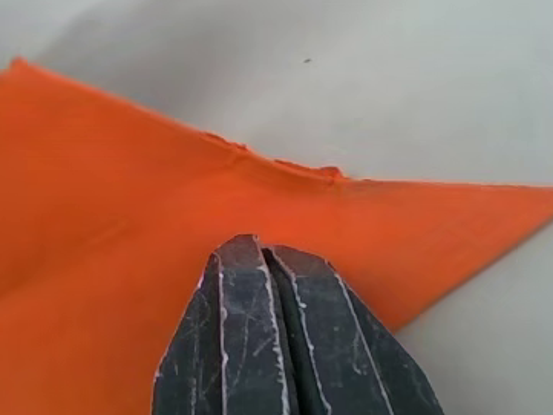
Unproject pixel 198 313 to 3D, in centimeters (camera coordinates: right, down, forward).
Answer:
(-1.0, 1.3, 7.4)

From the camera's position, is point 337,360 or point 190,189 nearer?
point 337,360

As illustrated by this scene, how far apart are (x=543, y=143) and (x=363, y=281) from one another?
0.161 feet

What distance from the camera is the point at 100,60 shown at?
15.9cm

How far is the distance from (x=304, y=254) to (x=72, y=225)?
2.04 inches

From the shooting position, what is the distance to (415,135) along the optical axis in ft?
0.420

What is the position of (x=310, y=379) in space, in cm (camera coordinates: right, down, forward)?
(0.3, 1.8, 6.4)

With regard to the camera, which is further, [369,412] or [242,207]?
[242,207]

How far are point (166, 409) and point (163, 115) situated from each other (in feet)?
0.292

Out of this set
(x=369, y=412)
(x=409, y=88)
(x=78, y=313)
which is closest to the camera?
(x=369, y=412)

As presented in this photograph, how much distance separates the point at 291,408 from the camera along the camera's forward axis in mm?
61

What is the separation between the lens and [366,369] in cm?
6.6

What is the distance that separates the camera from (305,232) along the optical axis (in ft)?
0.358

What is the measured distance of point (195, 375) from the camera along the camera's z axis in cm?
6.5

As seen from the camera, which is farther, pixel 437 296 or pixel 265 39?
pixel 265 39

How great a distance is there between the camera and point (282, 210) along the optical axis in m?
0.112

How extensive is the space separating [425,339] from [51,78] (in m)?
0.096

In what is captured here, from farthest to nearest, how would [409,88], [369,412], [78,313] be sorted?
[409,88] > [78,313] > [369,412]

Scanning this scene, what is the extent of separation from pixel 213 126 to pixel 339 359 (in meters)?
0.083

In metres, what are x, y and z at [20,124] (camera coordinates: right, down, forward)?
(-0.055, -0.018, 0.125)

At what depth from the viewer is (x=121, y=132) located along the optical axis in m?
0.121

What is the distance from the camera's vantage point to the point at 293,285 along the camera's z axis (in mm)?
76

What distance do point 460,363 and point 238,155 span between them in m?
0.056
